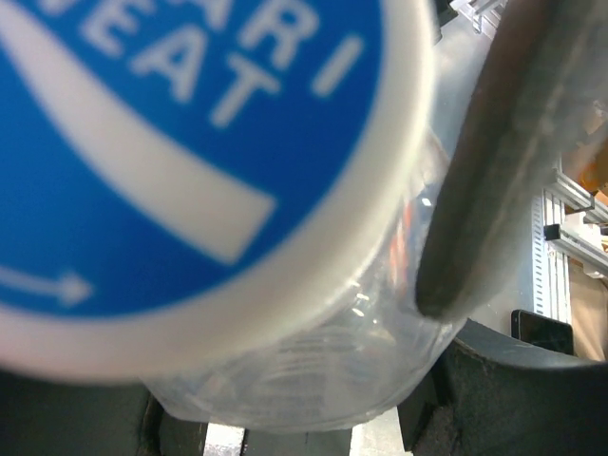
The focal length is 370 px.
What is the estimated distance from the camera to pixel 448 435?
6.1 cm

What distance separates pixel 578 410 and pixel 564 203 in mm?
869

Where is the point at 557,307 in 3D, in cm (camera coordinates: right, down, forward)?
(43.7, 13.8, 65.0)

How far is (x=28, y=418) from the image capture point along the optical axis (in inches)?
1.19

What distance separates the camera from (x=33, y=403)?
0.031 metres

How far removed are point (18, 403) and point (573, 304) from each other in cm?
100.0

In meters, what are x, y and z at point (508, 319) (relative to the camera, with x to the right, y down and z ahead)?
(0.302, 0.138, 0.561)

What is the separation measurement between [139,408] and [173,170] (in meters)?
0.033

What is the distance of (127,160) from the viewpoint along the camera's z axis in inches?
2.12

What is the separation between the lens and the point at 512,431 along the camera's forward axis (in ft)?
0.139

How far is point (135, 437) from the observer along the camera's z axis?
0.159 ft

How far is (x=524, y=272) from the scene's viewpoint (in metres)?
0.615

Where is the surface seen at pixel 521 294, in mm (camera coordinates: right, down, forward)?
(340, 106, 594)

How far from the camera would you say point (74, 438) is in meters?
0.036

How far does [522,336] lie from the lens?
549mm
